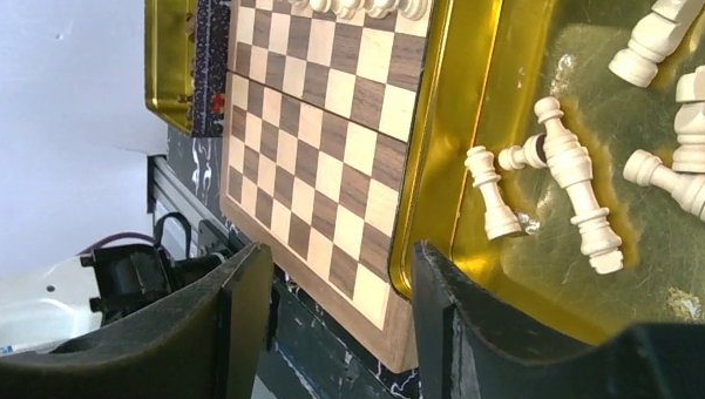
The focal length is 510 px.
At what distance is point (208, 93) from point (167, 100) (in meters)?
0.161

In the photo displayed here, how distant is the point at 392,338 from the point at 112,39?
0.602 metres

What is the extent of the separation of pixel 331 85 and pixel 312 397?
0.278m

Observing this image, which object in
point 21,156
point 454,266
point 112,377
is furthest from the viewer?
point 21,156

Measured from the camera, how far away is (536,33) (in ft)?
0.783

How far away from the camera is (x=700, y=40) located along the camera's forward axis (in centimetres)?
18.5

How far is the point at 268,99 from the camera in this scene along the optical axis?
1.375ft

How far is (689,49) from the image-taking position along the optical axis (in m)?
0.188

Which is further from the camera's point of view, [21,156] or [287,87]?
[21,156]

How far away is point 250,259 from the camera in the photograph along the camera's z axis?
0.410 ft

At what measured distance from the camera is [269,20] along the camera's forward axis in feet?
1.338

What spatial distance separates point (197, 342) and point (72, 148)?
0.752 meters

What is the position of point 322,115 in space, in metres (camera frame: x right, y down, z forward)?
(-0.021, -0.059, 0.357)

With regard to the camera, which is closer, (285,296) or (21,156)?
(285,296)

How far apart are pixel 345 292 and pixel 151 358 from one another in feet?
0.957

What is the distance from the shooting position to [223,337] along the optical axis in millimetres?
97

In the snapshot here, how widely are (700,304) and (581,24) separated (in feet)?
0.415

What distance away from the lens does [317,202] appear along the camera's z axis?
1.226 ft

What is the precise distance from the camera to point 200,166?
25.08 inches

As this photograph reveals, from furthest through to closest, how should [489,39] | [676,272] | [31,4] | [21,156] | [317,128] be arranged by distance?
[21,156] → [31,4] → [317,128] → [489,39] → [676,272]

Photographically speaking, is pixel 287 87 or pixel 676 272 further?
pixel 287 87

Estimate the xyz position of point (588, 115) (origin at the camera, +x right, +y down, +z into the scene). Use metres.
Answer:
(0.105, -0.037, 0.223)

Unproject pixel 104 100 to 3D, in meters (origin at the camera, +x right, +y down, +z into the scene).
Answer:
(-0.351, -0.141, 0.725)
